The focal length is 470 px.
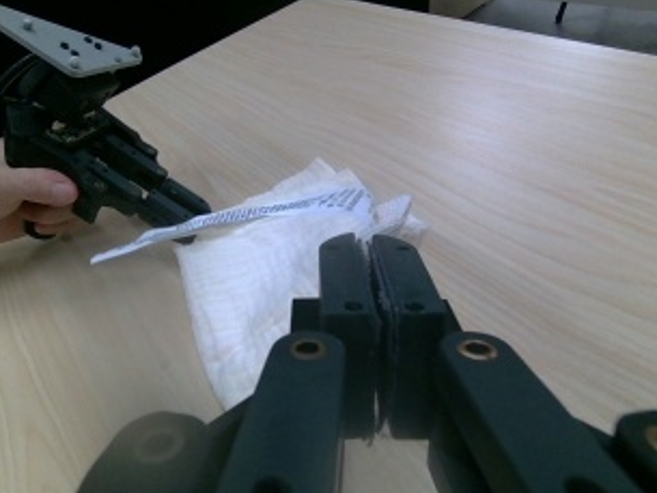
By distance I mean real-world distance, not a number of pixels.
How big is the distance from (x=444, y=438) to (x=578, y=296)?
0.214 meters

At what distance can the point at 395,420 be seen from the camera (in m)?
0.079

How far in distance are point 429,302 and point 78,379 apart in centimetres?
27.0

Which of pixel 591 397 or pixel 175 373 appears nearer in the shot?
pixel 591 397

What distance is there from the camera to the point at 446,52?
0.468m

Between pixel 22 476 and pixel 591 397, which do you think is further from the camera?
pixel 22 476

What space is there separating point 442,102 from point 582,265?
0.204 metres

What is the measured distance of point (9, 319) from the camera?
0.332 meters

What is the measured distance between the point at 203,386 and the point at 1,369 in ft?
0.491

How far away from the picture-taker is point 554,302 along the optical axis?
0.251 meters

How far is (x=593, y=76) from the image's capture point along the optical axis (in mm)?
388

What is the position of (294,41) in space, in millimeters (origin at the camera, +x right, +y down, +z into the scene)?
(-42, -251, 572)

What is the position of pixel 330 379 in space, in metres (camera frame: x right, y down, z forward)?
(0.000, 0.018, 0.063)

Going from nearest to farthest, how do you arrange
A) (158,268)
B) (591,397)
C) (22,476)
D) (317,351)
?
(317,351) < (591,397) < (22,476) < (158,268)

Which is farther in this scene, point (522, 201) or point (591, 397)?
point (522, 201)

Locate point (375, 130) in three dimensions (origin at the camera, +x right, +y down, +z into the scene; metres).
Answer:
(0.040, -0.099, 0.399)

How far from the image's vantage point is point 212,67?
1.871 ft

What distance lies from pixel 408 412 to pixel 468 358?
0.018m

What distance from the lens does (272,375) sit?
6.4 centimetres

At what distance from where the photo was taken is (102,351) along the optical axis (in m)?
0.292

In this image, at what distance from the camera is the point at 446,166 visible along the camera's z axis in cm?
34.7

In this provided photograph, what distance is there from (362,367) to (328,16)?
2.026ft

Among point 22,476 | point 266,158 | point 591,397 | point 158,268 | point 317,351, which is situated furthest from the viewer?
point 266,158
